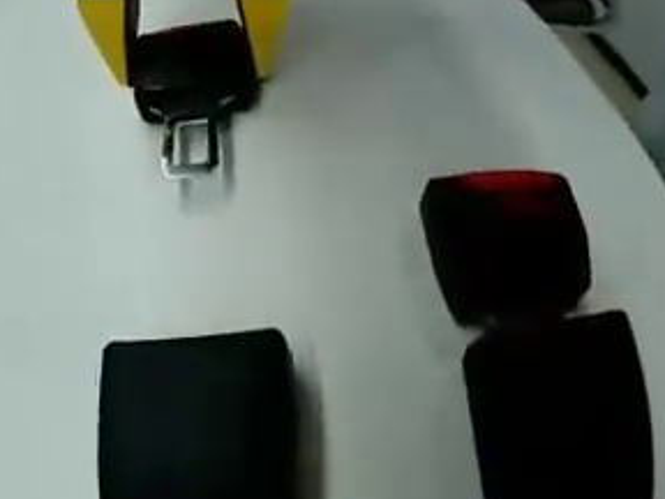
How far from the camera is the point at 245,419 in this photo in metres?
0.11

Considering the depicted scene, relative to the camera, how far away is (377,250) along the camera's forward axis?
0.17 m

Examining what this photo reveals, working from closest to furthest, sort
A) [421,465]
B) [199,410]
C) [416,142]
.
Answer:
[199,410] < [421,465] < [416,142]

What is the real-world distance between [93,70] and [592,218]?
24.1 cm

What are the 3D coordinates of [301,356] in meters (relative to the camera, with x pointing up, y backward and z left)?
(-0.032, -0.145, 0.009)

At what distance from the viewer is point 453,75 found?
0.22 metres

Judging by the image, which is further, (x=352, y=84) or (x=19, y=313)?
(x=352, y=84)

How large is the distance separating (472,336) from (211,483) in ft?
0.30

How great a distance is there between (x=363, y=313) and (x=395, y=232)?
3.3 cm

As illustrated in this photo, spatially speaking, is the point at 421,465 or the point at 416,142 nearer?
the point at 421,465

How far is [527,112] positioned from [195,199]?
0.501 feet

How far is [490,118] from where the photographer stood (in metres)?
0.20

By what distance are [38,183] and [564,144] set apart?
0.752 ft

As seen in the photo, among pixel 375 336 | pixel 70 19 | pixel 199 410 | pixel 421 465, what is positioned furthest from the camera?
pixel 70 19

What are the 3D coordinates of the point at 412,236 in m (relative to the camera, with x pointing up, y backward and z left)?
(0.005, -0.169, -0.028)

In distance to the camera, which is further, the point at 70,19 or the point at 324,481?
the point at 70,19

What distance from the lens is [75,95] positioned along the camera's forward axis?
0.21 meters

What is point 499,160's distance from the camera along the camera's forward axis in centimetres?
19.1

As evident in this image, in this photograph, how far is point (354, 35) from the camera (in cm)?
23.2

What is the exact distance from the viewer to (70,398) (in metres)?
0.13

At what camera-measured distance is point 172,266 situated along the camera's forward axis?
0.523 feet

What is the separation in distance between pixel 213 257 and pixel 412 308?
0.07 meters

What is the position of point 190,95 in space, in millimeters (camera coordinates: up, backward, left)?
(64, -189, 55)
